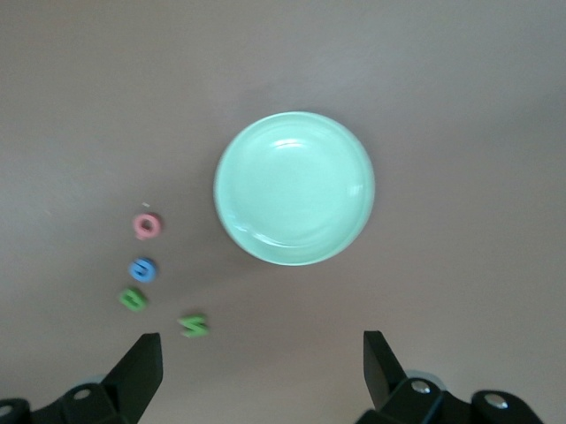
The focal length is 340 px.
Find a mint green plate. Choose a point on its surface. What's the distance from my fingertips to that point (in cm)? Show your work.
Where the fingertips would meet: pixel (262, 337), depth ~ 16.4 cm
Mint green plate: pixel (294, 183), depth ~ 45.5 cm
Forward = object depth - fingertip depth = 45.5 - 16.4 = 29.1 cm
Right of the fingertips ~ 2.3 cm
Down from the fingertips ~ -10.0 cm
Distance = sqrt(forward**2 + right**2 + down**2) = sqrt(29.1**2 + 2.3**2 + (-10.0)**2) = 30.9 cm
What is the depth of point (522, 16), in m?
0.41
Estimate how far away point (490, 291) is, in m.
0.50
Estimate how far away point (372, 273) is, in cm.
49.2
